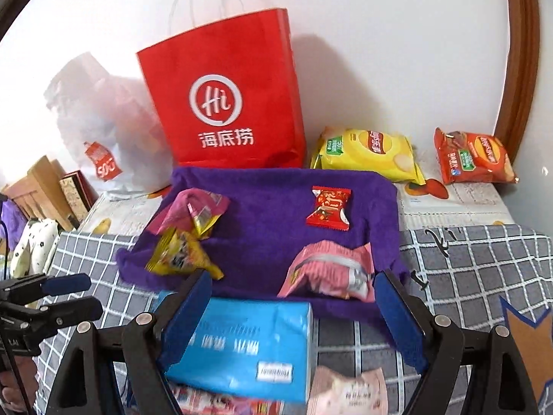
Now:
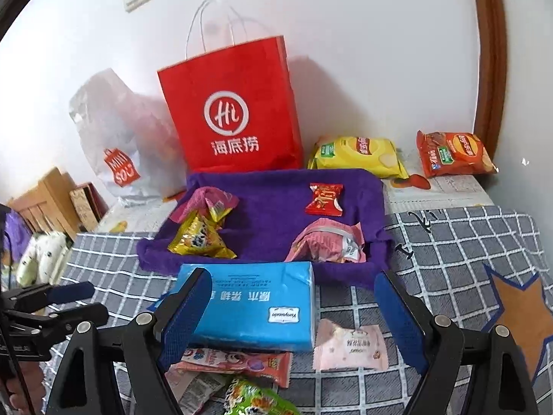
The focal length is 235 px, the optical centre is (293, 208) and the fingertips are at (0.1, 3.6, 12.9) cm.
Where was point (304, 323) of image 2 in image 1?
[298, 383]
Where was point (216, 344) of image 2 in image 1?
[200, 387]
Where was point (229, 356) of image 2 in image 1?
[214, 400]
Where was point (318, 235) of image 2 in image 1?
[320, 266]
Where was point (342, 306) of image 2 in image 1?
[343, 347]
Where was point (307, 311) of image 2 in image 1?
[302, 368]
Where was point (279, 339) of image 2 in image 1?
[270, 395]
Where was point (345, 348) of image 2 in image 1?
[342, 402]
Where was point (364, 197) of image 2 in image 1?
[377, 209]
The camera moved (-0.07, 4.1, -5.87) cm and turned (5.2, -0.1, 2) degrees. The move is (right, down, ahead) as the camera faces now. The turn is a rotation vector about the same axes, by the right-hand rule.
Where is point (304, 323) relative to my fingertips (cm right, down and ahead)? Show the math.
In image 1: (298, 383)
Lens distortion: too large to triangulate
Estimated depth ≈ 18.4 cm
Right of the camera ≈ 0.9 cm
Down from the camera ≈ 9.8 cm
From the fingertips = (right, down, depth) - fingertips = (0.9, 9.8, 18.4) - (0.1, 3.6, 12.9) = (0.8, 6.2, 5.5) cm
If I closed now, would that point be between the fingertips? no
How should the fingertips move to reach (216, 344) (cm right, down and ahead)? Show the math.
In image 1: (200, 387)
Lens distortion: too large to triangulate
Estimated depth ≈ 19.9 cm
Right of the camera ≈ -7.9 cm
Down from the camera ≈ 13.8 cm
From the fingertips = (right, down, depth) - fingertips = (-7.9, 13.8, 19.9) - (0.1, 3.6, 12.9) = (-8.0, 10.2, 7.0) cm
If I closed now, would that point be between the fingertips? no
